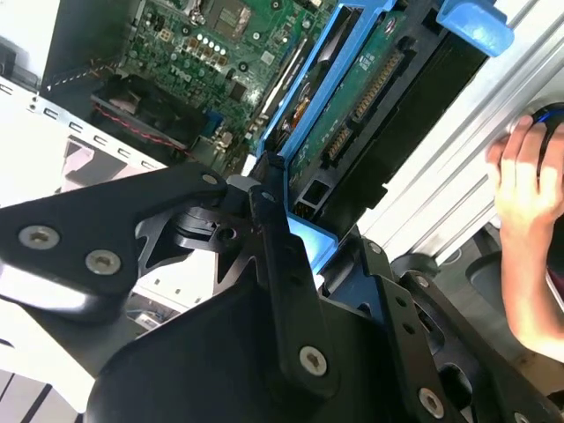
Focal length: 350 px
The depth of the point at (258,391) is 2.4 in.
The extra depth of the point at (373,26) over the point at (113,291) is 2.4 in.
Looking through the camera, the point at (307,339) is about 2.6 in away.
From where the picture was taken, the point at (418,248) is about 21.7 in away.
